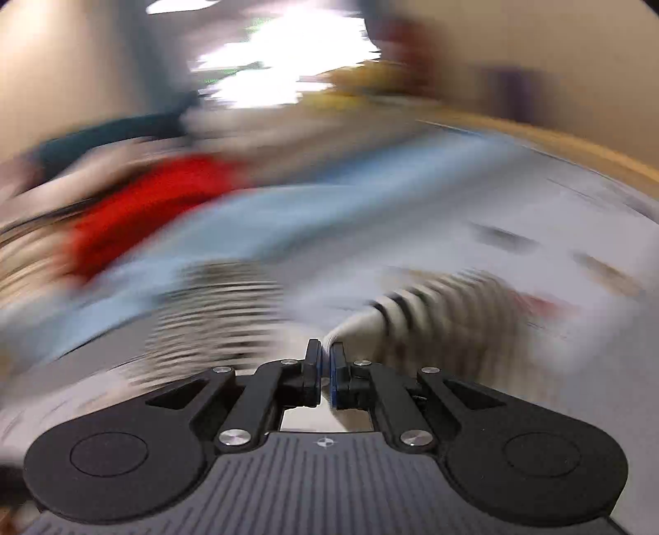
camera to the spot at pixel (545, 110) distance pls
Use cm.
85.0 cm
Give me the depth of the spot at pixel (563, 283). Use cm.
31.6 cm
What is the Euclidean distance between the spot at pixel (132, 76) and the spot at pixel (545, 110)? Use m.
2.070 m
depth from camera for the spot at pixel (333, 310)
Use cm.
44.1 cm
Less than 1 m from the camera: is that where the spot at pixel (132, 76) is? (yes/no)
No
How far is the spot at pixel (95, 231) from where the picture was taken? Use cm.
61.7 cm
